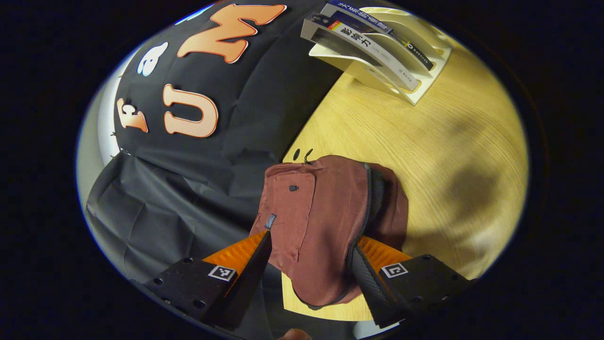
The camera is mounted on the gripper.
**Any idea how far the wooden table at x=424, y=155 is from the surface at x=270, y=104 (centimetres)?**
55.6 cm

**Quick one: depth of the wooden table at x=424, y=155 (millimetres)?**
163 mm

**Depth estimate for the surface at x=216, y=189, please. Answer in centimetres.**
77.1 cm

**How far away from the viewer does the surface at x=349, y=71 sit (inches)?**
9.8 in

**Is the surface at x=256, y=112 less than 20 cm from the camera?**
no

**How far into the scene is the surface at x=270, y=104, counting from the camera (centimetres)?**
53.4 cm

